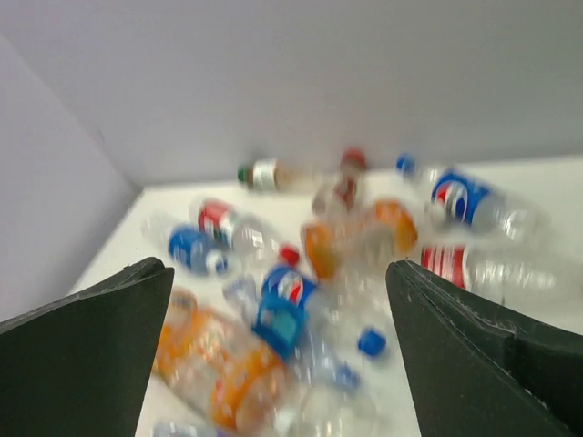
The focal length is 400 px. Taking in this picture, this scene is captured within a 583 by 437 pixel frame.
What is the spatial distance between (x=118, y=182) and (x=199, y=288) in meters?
0.42

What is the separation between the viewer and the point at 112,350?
0.10m

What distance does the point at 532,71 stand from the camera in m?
0.50

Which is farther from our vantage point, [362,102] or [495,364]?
[362,102]

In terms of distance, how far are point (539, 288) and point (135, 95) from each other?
0.71m

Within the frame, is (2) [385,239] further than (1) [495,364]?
Yes

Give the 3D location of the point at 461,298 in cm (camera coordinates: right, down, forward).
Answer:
(4.4, 2.0, 10.2)

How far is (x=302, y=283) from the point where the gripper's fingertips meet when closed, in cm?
35.8

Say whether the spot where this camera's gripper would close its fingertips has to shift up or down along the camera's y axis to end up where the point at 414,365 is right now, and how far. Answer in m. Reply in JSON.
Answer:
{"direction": "down", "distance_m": 0.027}

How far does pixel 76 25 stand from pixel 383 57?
51.2 cm

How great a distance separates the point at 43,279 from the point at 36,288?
0.065 feet

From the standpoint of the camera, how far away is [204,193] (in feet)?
2.74

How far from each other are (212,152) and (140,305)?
699 mm

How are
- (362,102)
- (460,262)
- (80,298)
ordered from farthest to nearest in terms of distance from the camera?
(362,102)
(460,262)
(80,298)

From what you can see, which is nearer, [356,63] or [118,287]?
[118,287]

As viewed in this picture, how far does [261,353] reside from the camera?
1.447 feet

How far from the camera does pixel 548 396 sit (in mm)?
61

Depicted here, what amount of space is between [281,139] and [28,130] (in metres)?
0.48

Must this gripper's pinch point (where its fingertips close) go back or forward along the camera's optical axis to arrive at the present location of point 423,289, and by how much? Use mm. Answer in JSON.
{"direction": "back", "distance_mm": 35}

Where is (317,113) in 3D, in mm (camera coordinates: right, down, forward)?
(42, -172, 648)

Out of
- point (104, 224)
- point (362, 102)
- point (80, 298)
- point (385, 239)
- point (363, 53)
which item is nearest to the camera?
point (80, 298)

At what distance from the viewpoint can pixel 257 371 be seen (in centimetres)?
42.7

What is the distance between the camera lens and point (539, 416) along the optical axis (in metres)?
0.06

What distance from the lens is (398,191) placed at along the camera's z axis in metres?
0.63

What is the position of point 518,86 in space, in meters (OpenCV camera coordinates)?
(0.299, -0.173, 0.520)

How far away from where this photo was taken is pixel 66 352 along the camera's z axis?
79mm

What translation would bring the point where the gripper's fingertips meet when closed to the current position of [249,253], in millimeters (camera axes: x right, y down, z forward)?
(-62, 38, 482)
